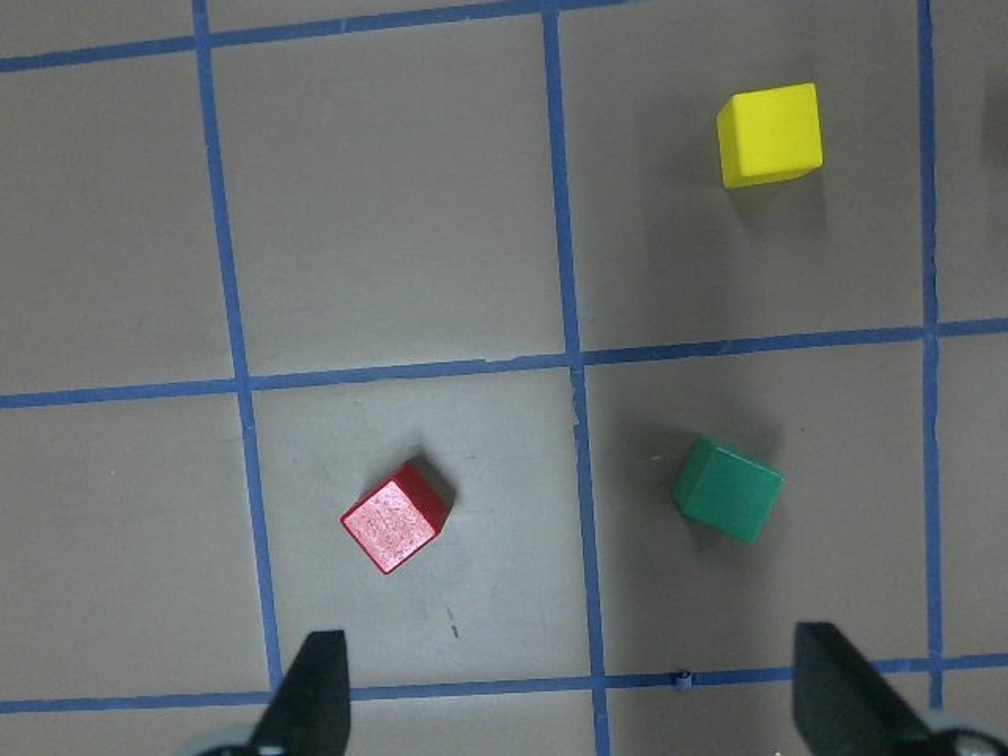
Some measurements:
Determine the physical width of the block at (x=767, y=126). In meters, please.
0.058 metres
Where along the depth axis is the block at (x=767, y=126), counting from the camera, in meters?
0.440 metres
